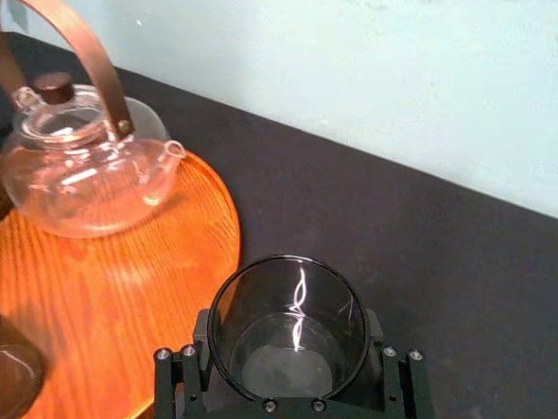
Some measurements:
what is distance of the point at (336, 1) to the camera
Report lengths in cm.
33
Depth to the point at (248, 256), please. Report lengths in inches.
12
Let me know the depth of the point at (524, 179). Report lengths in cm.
33
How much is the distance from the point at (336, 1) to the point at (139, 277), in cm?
29
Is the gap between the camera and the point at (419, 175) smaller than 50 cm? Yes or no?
yes
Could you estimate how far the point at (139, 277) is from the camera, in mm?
294
